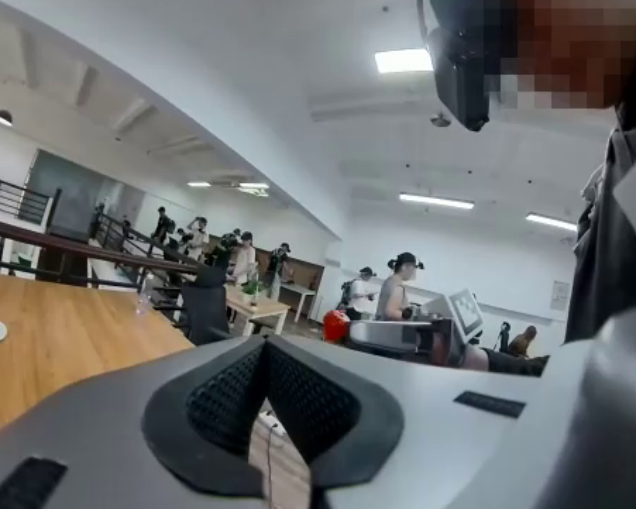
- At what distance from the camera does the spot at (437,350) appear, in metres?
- about 0.256 metres
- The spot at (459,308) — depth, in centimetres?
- about 27.2 centimetres
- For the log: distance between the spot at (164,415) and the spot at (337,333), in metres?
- about 0.216 metres
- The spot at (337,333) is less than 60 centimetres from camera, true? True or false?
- true
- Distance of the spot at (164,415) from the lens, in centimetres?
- about 5.1 centimetres
